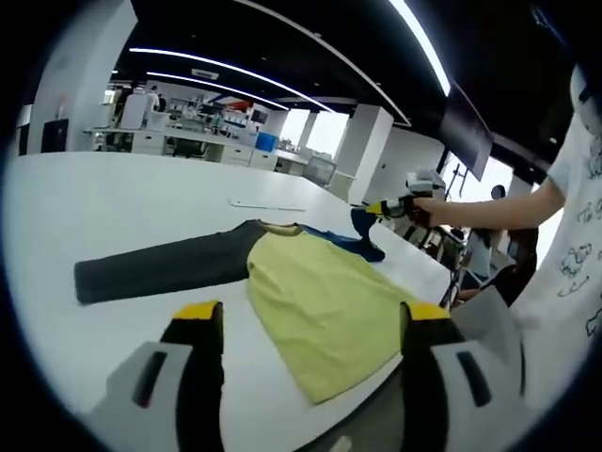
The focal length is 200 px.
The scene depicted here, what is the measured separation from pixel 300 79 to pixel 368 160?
2782 mm

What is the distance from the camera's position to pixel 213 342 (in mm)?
74

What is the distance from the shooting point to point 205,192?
23.37 inches

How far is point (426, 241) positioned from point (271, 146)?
98.25 inches

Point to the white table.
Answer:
[113, 207]

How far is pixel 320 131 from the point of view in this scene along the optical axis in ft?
19.397

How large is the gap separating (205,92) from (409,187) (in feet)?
23.872

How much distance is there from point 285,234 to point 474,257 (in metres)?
1.877

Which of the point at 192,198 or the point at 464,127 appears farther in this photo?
the point at 464,127

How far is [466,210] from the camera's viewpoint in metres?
0.354

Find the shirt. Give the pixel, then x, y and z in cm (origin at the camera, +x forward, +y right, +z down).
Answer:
[320, 301], at (32.3, 1.8, 14.2)

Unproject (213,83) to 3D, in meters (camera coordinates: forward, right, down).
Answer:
(4.807, -3.203, -4.508)

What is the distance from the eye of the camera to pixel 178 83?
4.233m

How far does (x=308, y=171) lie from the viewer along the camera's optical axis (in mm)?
3048

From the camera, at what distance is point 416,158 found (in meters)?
4.551

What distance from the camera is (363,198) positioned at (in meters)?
5.072

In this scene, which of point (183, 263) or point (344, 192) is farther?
point (344, 192)

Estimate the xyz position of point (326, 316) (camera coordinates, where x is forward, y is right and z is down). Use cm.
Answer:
(29.4, 2.7, 15.7)

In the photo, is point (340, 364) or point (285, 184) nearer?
point (340, 364)
